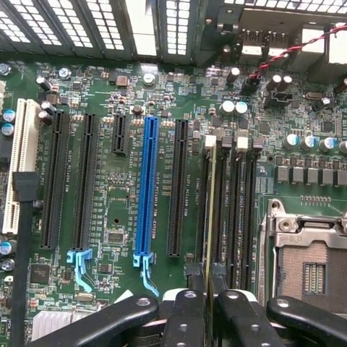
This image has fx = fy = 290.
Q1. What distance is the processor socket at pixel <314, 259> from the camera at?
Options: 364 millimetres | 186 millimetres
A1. 186 millimetres

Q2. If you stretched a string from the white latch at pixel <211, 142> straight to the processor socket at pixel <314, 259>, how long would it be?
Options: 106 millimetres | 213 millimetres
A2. 106 millimetres

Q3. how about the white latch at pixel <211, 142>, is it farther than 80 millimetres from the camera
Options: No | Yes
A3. Yes

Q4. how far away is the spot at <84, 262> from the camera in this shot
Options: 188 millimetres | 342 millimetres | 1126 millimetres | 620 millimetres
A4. 188 millimetres

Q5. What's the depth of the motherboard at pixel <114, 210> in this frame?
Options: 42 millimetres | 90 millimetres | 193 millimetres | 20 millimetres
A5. 193 millimetres

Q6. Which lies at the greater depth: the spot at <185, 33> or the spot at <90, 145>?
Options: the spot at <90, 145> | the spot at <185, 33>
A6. the spot at <90, 145>

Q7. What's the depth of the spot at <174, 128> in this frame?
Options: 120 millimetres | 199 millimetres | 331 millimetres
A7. 199 millimetres

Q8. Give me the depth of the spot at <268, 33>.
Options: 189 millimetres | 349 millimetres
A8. 189 millimetres

